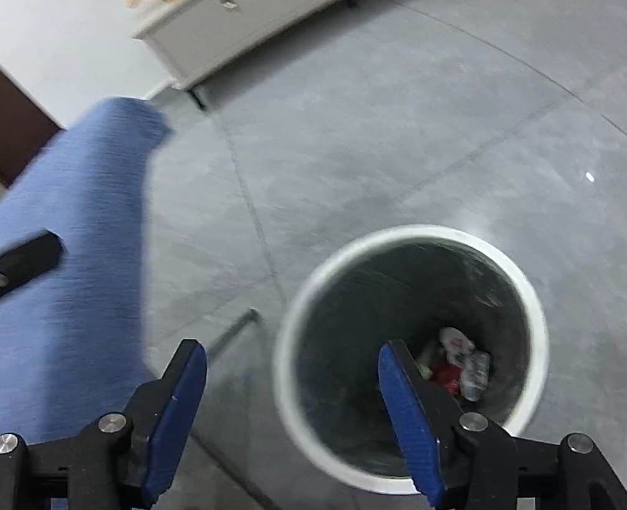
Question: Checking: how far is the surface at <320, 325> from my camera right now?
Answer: 0.40 m.

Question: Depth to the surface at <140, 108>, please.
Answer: 0.43 m.

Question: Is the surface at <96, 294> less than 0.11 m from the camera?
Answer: No.

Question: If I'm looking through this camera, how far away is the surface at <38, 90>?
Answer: 1.24 m.

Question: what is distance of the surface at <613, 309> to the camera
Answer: 0.45 m.

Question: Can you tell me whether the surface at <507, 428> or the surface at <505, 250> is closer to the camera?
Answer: The surface at <507, 428>.

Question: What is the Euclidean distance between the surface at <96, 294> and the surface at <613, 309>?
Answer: 0.66 m.

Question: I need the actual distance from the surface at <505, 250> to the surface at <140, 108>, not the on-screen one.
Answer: 0.60 m.

